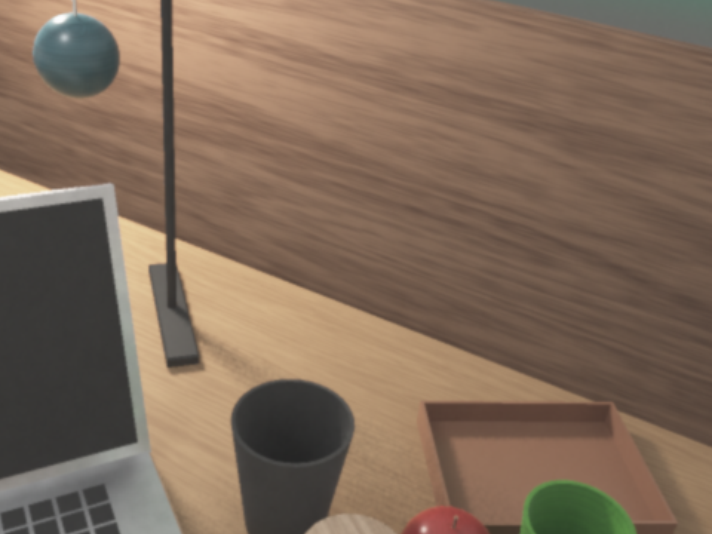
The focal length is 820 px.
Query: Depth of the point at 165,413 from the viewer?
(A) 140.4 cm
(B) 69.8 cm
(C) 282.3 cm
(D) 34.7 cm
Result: B
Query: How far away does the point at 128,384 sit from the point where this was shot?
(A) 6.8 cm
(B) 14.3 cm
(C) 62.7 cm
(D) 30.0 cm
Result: C
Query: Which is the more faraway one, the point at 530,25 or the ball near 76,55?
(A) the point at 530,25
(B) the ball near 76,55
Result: A
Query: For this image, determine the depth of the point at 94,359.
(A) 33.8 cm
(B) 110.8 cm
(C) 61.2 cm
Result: C
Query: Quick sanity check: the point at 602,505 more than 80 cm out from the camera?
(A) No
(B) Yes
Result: A
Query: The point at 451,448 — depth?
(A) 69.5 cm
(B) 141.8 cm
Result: A
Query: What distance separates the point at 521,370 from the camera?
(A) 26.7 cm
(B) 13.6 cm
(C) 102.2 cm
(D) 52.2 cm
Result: C
